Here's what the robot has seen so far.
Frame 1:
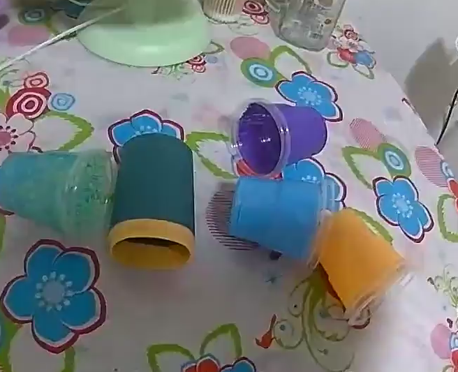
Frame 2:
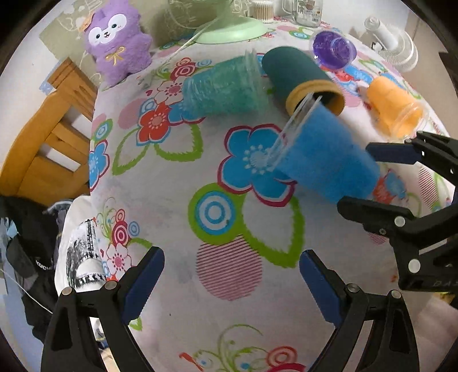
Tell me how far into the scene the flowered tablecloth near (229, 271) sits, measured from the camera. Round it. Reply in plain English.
The flowered tablecloth near (229, 271) sits 14 cm from the camera.

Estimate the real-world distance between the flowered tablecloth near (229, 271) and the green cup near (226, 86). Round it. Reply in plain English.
The actual distance between the flowered tablecloth near (229, 271) and the green cup near (226, 86) is close to 17 cm.

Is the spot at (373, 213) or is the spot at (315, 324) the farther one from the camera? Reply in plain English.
Depth comparison of the spot at (373, 213) and the spot at (315, 324): the farther is the spot at (315, 324).

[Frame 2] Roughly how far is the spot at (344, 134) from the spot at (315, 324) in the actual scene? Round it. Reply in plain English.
The 3D distance between the spot at (344, 134) and the spot at (315, 324) comes to 16 cm.

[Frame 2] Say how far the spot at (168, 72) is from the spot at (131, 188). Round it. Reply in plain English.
A string stretched from the spot at (168, 72) to the spot at (131, 188) would measure 22 cm.

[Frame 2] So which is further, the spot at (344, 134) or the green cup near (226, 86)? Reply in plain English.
Comparing how far the spot at (344, 134) and the green cup near (226, 86) are from the camera, the farther is the green cup near (226, 86).

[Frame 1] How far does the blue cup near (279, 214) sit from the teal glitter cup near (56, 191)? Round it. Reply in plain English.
The vector from the teal glitter cup near (56, 191) to the blue cup near (279, 214) has a length of 17 cm.

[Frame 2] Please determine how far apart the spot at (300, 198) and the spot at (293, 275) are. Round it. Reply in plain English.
Straight-line distance, the spot at (300, 198) to the spot at (293, 275): 7 cm.

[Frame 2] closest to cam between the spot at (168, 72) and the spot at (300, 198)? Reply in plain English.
Of the spot at (300, 198) and the spot at (168, 72), the one nearer the lens is the spot at (300, 198).

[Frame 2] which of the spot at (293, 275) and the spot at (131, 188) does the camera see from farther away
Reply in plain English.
Measured from the camera, the farther of the spot at (293, 275) and the spot at (131, 188) is the spot at (131, 188).

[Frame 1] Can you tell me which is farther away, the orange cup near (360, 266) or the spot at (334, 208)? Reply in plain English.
Seen from the camera, of the orange cup near (360, 266) and the spot at (334, 208) the further one is the spot at (334, 208).

